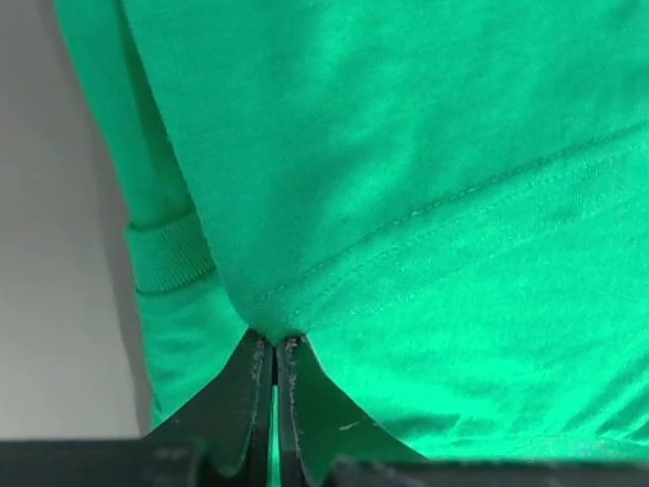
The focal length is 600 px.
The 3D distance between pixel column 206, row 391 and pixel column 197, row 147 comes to 2.7 inches.
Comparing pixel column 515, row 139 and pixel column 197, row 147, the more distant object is pixel column 515, row 139.
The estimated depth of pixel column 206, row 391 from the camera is 3.8 inches.
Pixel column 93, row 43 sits 5.1 inches from the camera.
